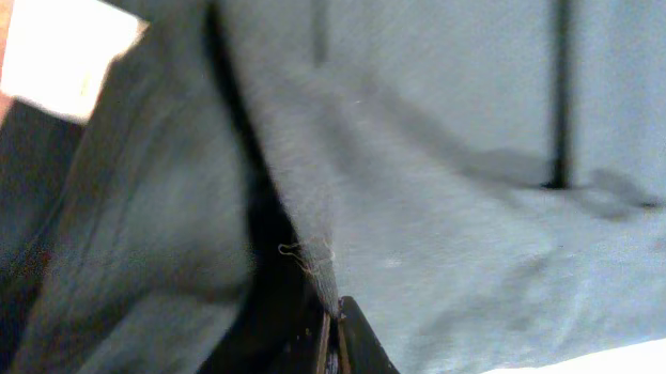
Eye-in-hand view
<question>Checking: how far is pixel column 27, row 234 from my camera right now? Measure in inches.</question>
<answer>That's 3.8 inches.</answer>
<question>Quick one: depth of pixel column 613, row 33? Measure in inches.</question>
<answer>Estimated at 7.1 inches.</answer>
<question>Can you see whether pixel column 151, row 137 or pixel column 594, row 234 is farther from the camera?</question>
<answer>I think pixel column 594, row 234.</answer>
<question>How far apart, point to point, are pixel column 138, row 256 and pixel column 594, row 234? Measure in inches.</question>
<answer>roughly 10.1 inches</answer>
